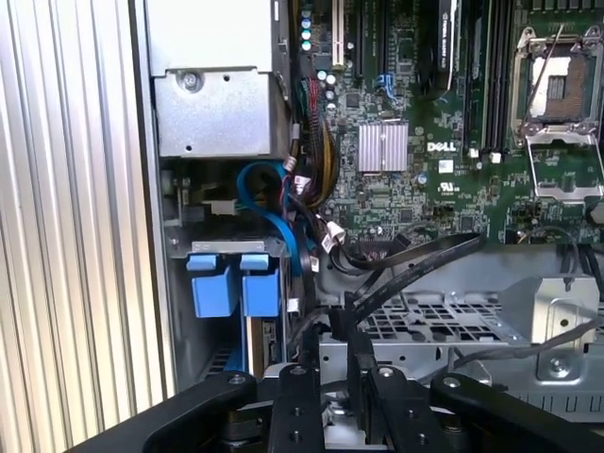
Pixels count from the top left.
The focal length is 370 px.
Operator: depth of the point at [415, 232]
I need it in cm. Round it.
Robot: Approximately 36 cm
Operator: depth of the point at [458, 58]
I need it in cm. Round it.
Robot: Approximately 26 cm
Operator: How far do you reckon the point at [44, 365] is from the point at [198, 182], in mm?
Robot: Approximately 324 mm
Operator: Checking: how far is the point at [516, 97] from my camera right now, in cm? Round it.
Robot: Approximately 33 cm
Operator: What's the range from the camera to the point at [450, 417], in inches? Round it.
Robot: Approximately 4 in
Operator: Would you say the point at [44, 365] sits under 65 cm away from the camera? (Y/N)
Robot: Y
